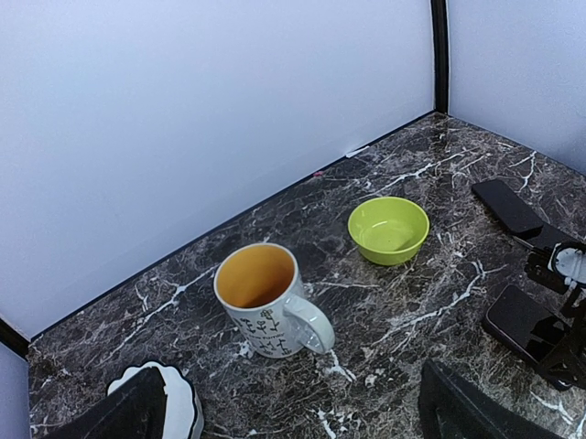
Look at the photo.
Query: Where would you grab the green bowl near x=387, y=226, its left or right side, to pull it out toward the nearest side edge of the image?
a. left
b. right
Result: b. right
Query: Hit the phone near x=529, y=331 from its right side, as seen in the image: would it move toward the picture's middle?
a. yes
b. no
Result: a. yes
